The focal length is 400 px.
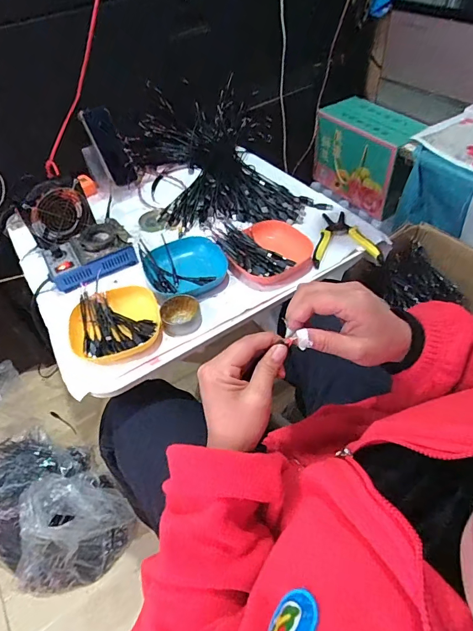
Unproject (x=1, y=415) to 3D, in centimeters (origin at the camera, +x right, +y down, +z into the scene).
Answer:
(-57.0, 24.2, 96.5)

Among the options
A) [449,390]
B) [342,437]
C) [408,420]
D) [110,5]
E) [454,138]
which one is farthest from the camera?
[454,138]

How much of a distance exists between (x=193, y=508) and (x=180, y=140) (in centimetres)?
88.4

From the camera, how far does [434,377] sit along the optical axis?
0.388 meters

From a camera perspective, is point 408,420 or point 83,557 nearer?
point 408,420

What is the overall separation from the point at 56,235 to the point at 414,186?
2.627 ft

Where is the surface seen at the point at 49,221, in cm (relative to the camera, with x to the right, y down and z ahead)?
(-36.5, -18.4, 77.4)

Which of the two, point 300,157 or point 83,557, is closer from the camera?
point 83,557

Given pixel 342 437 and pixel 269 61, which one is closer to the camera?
pixel 342 437

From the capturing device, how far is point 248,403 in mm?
341

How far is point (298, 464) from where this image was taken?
46.2 cm

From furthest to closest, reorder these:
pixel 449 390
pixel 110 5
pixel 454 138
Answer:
pixel 454 138
pixel 110 5
pixel 449 390

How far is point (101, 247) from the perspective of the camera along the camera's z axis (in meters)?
0.699

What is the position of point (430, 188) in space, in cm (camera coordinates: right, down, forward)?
(45.2, -29.6, 92.6)

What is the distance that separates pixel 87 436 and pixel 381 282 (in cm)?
85.3

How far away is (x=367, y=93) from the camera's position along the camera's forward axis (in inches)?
51.33

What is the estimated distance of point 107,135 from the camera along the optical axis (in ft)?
2.859

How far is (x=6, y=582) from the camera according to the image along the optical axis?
85.4 cm

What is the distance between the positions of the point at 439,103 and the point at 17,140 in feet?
3.405

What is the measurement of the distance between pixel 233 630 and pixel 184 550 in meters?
0.076

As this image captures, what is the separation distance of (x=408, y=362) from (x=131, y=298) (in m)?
0.438

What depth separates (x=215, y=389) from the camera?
34.2 centimetres

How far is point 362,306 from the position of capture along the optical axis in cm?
35.8
